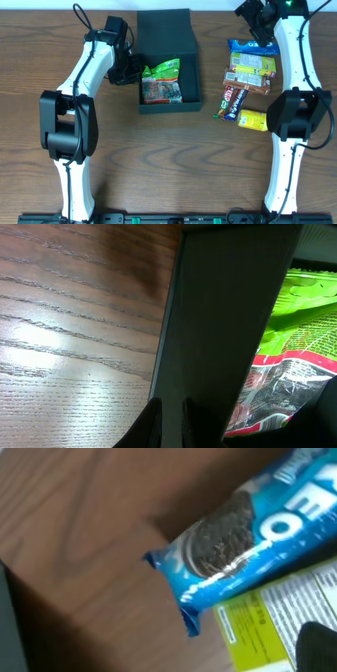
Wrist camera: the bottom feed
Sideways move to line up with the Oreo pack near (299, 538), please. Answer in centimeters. Close to 7.8cm right.
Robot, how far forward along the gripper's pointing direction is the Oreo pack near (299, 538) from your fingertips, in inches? Roughly 2.6in.
